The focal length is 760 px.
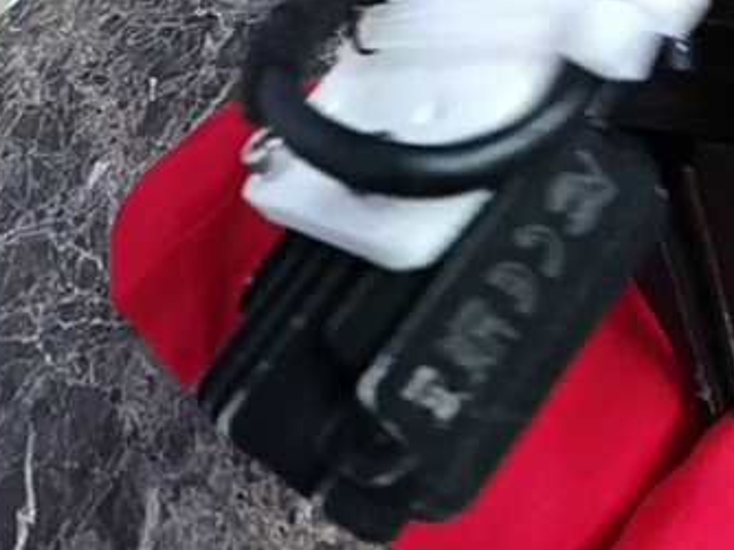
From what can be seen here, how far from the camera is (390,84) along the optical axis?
83 millimetres

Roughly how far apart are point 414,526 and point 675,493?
5.2cm

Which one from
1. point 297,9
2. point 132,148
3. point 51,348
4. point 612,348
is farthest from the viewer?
point 132,148

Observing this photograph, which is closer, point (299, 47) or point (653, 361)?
point (299, 47)

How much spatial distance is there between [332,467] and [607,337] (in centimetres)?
9.8

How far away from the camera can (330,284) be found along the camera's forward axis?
2.84 inches

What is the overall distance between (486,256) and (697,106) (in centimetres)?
4.8

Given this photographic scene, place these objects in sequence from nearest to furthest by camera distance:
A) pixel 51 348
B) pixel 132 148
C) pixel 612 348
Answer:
pixel 612 348
pixel 51 348
pixel 132 148

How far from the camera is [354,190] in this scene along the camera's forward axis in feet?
0.221

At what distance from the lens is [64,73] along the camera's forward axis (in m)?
0.211

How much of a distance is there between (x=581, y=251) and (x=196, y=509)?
0.115m

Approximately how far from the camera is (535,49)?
0.219 feet

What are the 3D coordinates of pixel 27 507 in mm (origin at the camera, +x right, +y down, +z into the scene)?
(-81, 53, 160)

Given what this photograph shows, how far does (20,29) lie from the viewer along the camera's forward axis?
22.2cm

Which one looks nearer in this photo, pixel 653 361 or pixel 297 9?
pixel 297 9

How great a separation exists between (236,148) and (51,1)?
3.93 inches

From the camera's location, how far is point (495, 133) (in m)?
0.064

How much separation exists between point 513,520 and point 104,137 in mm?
145

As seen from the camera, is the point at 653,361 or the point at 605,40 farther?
the point at 653,361

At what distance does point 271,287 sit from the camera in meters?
0.079

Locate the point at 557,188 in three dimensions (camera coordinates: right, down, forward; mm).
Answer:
(19, -9, 72)

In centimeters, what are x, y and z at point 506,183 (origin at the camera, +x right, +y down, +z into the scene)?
(1.3, -0.9, 7.0)

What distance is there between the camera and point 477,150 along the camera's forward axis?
63mm
